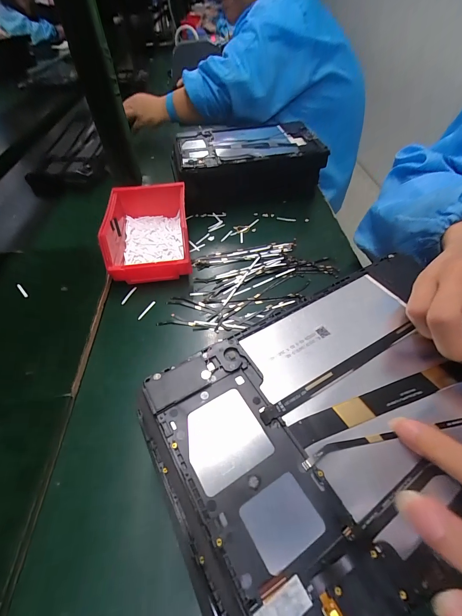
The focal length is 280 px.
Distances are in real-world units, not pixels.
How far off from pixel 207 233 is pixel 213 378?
12.75 inches

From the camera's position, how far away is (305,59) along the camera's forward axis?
59.4 cm

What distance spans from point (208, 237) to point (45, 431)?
1.066 ft

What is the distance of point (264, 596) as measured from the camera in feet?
0.363

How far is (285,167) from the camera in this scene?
450mm

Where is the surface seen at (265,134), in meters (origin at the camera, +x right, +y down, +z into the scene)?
(0.064, -0.318, 0.508)

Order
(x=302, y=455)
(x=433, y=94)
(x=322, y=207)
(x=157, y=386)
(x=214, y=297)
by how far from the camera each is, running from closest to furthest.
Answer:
(x=302, y=455) → (x=157, y=386) → (x=214, y=297) → (x=322, y=207) → (x=433, y=94)

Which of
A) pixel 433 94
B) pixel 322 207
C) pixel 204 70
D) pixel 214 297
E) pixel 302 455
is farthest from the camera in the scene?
pixel 433 94

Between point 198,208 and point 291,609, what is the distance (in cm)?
47.4

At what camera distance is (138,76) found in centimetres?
137.4

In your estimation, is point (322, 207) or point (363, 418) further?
point (322, 207)

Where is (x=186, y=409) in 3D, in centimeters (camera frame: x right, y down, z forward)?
(-2.6, 5.9, 16.1)

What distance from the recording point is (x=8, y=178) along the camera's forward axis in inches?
22.89

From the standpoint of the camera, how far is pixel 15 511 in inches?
8.35

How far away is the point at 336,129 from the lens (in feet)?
2.317

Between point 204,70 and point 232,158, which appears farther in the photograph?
point 204,70

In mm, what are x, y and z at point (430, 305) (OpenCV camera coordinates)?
(125, -2, 174)

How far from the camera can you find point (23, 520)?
0.209m

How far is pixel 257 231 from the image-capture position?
0.456 m

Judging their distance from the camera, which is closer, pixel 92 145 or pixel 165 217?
pixel 165 217

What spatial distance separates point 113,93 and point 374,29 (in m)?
0.640

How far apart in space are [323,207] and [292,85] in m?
0.358

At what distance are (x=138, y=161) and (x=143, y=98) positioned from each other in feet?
0.546
